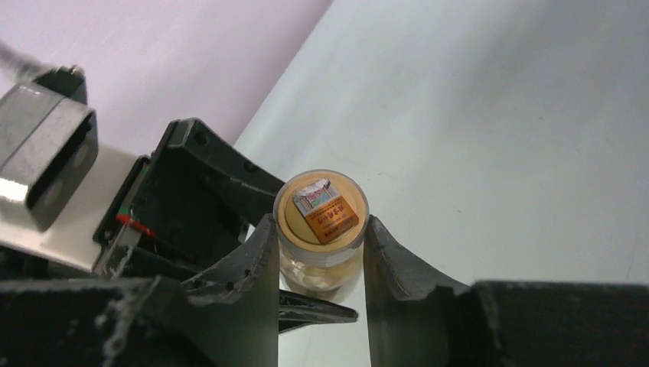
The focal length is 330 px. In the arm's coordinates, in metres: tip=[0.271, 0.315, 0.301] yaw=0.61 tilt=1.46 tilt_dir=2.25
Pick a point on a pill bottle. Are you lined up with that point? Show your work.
Pill bottle: pixel (321, 210)
Spot straight below the gripper: (326, 222)
Offset right in the picture ≈ 0.009 m
Offset up in the picture ≈ -0.004 m
Picture right, in the arm's axes = (cos(yaw), sin(yaw)) = (cos(0.61), sin(0.61)) = (0.820, 0.573)
Picture up, in the arm's axes = (-sin(yaw), cos(yaw)) = (-0.573, 0.820)
Move = offset right · picture right + offset up · picture up = 0.009 · (0.820, 0.573) + (-0.004) · (-0.573, 0.820) = (0.010, 0.002) m
Target = tip + move = (0.271, 0.315) + (0.010, 0.002) = (0.281, 0.317) m
Length of the move = √(0.010² + 0.002²) = 0.010 m
Lined up (within 0.02 m)? 0.010 < 0.02, so yes
